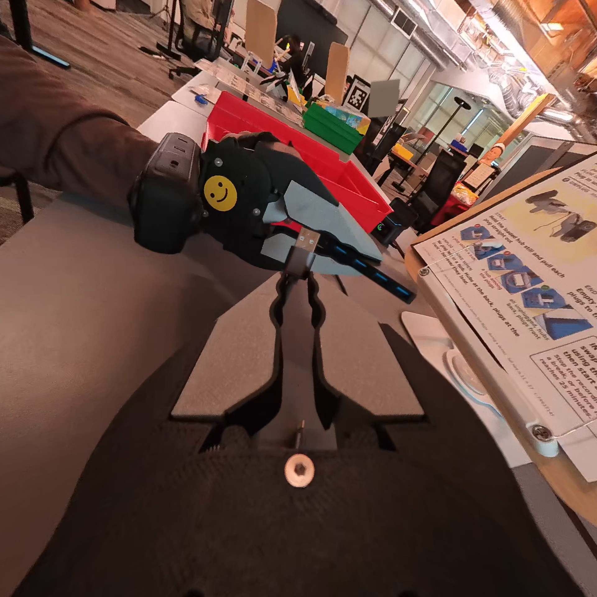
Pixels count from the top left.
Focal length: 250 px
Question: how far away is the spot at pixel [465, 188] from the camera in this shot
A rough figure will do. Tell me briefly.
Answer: Looking through the camera, the spot at pixel [465, 188] is about 273cm away.

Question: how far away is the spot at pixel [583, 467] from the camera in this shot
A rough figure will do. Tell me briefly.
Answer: Looking through the camera, the spot at pixel [583, 467] is about 19cm away.

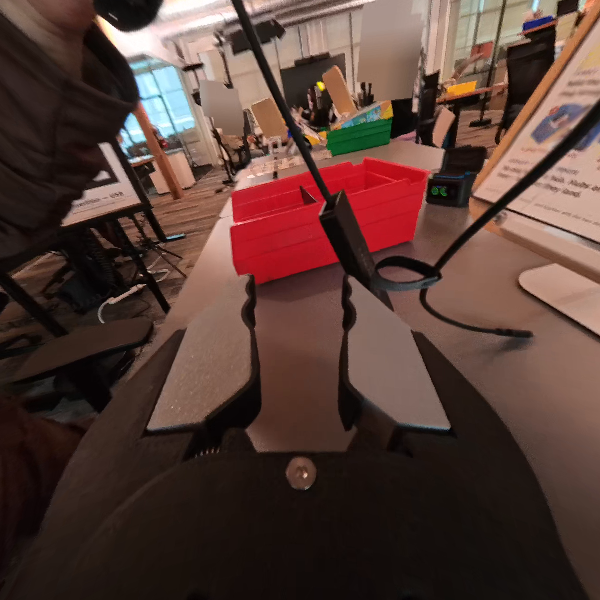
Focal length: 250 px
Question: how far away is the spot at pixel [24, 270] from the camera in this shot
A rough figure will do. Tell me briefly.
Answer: Looking through the camera, the spot at pixel [24, 270] is about 331cm away.

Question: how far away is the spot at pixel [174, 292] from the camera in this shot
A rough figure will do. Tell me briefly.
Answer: Looking through the camera, the spot at pixel [174, 292] is about 200cm away.

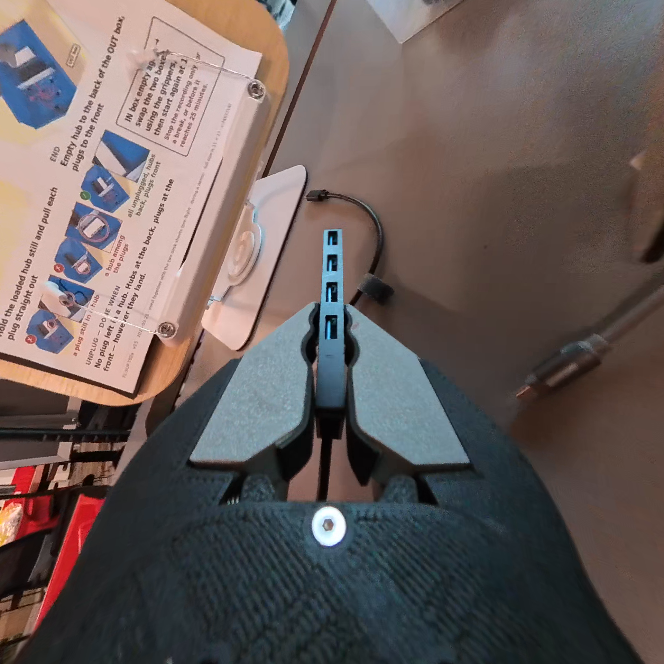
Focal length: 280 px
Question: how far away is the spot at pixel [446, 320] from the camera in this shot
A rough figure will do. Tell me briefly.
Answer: Looking through the camera, the spot at pixel [446, 320] is about 16cm away.

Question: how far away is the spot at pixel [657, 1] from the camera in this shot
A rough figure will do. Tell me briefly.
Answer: Looking through the camera, the spot at pixel [657, 1] is about 12cm away.

